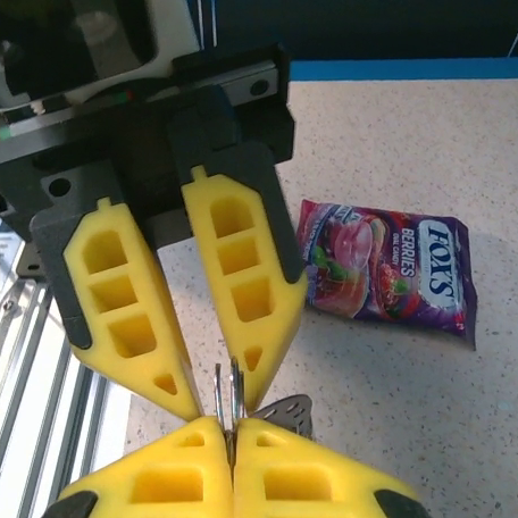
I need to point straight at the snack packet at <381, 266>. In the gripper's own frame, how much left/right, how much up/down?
Move the gripper 12.7 cm to the right and 8.6 cm down.
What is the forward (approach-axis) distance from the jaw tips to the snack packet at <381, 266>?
About 27.4 cm, forward only.
